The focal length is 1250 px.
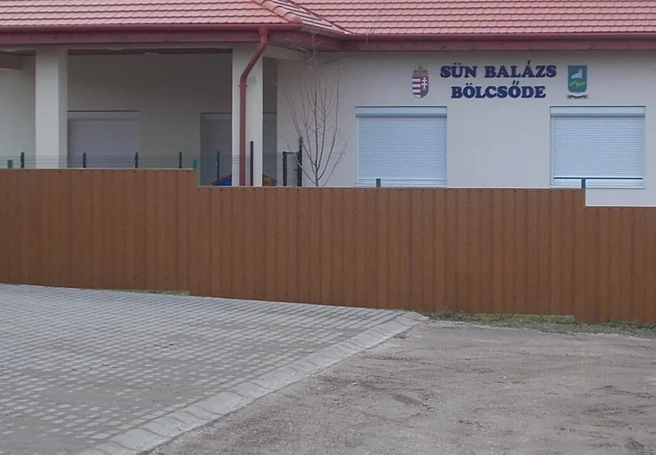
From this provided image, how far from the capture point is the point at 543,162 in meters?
22.0

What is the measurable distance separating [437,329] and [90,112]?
12124 mm

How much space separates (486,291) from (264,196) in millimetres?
3171

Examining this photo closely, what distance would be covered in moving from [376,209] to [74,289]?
14.0 ft

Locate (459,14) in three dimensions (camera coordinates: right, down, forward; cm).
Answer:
(237, -384, 2231)

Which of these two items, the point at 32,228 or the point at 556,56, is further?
the point at 556,56

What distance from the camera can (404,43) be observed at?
21.8 m

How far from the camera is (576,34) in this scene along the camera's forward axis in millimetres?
21205

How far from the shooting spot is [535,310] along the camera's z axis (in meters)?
15.8

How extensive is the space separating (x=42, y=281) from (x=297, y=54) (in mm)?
6874

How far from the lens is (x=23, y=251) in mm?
17584

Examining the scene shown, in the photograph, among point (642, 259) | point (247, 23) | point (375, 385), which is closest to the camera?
point (375, 385)

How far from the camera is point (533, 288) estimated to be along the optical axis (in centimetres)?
1576

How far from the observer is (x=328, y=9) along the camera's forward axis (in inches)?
906

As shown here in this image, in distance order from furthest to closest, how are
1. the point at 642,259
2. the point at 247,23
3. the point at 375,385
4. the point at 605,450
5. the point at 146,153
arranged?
the point at 146,153 → the point at 247,23 → the point at 642,259 → the point at 375,385 → the point at 605,450

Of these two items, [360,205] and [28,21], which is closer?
[360,205]

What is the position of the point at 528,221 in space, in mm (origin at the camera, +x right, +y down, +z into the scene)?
(2535, -81, 15727)

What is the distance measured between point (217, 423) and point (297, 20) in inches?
436

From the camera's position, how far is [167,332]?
13.6 m

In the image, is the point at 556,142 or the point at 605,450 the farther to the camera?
the point at 556,142

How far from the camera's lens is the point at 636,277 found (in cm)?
1547

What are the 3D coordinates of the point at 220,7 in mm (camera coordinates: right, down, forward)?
(-1734, -3541, 19993)

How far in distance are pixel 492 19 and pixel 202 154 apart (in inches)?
249
